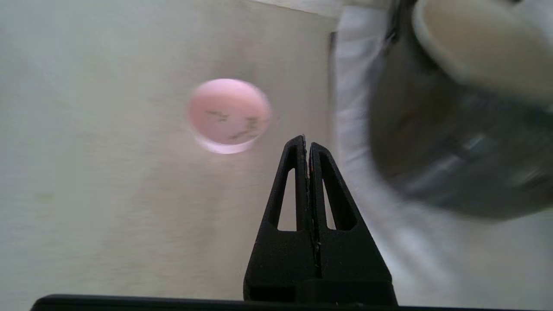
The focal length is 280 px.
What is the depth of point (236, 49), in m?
0.54
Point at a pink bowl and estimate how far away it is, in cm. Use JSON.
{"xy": [229, 110], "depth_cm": 45.6}
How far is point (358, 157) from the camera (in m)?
0.46
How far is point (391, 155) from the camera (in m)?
0.43
